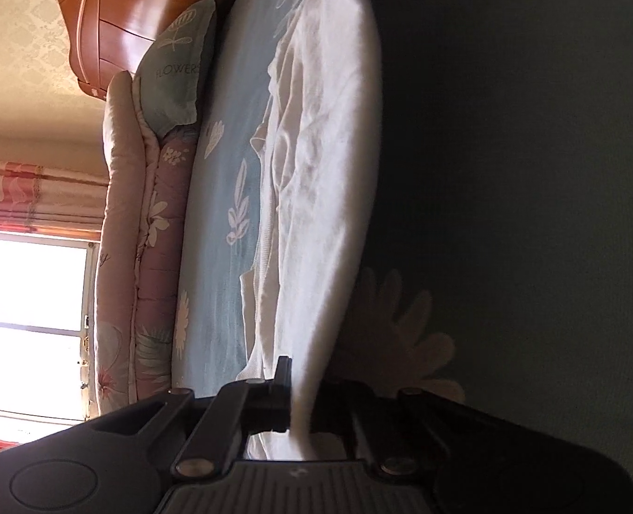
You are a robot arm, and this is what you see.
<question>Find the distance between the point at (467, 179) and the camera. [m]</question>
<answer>0.145 m</answer>
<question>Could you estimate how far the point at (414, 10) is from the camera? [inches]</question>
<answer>7.1 in</answer>
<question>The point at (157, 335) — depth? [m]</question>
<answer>0.793 m</answer>
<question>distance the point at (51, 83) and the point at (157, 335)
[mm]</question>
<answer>1611 mm</answer>
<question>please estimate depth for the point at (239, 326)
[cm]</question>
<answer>39.0 cm</answer>
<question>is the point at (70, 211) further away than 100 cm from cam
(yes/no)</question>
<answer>yes</answer>
